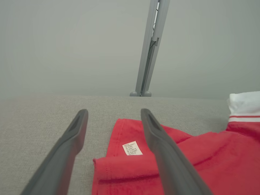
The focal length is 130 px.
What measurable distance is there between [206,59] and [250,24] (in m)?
0.217

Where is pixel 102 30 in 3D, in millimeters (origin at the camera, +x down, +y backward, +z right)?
(-275, -539, -111)

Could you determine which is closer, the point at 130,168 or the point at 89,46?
the point at 130,168

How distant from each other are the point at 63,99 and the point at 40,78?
1.179 feet

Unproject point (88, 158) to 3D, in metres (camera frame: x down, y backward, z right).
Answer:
(0.095, -0.198, -0.064)

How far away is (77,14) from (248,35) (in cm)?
74.6

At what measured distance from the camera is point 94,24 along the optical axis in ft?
1.723

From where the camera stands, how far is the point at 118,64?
0.619 m

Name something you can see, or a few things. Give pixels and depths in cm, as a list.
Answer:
- garment (218,162): 20.7 cm

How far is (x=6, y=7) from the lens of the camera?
1.462ft

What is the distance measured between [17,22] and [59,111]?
464mm

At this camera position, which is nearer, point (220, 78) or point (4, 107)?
point (4, 107)

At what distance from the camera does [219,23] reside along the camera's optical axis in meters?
0.590

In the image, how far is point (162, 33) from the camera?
587 mm

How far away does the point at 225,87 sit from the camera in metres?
0.756

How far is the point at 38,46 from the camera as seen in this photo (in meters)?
0.533

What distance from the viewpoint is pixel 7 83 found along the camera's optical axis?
0.590 metres

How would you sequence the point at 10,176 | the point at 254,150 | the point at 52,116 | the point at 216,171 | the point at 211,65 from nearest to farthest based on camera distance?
the point at 10,176
the point at 216,171
the point at 254,150
the point at 52,116
the point at 211,65
